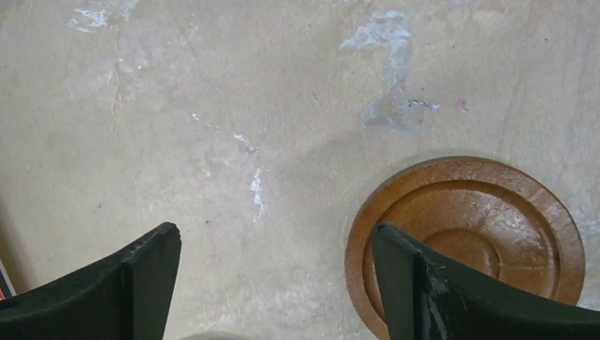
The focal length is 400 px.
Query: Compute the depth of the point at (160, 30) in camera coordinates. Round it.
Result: The range from the camera to the point at (160, 30) is 21 centimetres.
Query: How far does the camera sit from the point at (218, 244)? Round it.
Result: The depth of the point at (218, 244) is 23 centimetres.
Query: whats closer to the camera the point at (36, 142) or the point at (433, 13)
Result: Between the point at (36, 142) and the point at (433, 13), the one closer to the camera is the point at (433, 13).
